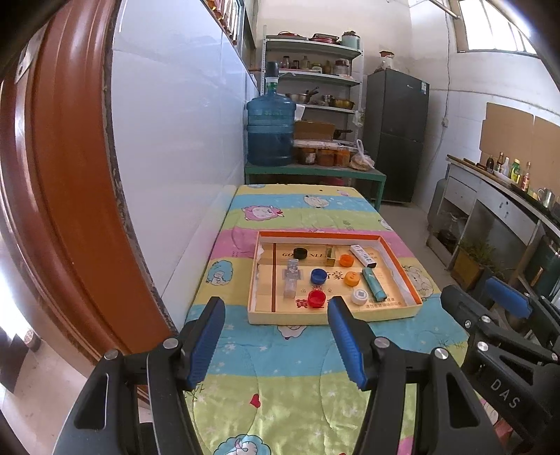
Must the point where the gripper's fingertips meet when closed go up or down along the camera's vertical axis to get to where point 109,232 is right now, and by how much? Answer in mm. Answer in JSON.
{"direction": "up", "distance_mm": 46}

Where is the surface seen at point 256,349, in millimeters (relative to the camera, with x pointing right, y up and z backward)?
(-29, -149, -278)

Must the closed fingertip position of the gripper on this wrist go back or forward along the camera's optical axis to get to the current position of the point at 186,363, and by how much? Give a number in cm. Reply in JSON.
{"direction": "back", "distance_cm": 6.4}

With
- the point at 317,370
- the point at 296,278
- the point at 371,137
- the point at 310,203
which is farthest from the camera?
the point at 371,137

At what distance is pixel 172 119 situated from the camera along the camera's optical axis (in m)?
0.247

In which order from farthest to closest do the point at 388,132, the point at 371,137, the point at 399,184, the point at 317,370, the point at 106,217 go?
1. the point at 399,184
2. the point at 371,137
3. the point at 388,132
4. the point at 317,370
5. the point at 106,217

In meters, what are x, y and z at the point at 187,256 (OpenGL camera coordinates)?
(-0.154, -0.020, -0.347)

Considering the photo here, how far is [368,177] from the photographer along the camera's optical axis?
43.57 inches

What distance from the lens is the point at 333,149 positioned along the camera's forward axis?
3.599 feet

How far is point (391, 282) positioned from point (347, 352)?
14.67 inches

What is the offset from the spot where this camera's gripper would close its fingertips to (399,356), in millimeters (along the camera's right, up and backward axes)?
(47, -8, 67)

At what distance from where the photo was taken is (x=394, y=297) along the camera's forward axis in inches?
14.18

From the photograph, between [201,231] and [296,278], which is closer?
[296,278]

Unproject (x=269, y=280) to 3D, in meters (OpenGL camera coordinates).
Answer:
(-0.015, -0.067, -0.393)

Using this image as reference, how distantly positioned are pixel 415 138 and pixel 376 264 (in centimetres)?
210.7

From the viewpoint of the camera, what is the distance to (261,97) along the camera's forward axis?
914mm

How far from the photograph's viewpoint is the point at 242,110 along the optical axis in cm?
88.0

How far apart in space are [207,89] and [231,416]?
0.589 m

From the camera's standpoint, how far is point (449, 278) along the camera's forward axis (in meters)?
1.136

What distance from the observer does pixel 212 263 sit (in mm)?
437

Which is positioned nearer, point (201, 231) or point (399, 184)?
point (201, 231)

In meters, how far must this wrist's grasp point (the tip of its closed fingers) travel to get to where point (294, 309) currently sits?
0.225

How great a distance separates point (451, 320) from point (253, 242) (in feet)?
1.555

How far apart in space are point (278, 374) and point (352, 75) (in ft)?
8.666

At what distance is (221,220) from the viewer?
1.903 feet

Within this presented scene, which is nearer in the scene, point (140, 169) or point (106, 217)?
point (106, 217)

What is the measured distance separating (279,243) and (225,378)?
0.324m
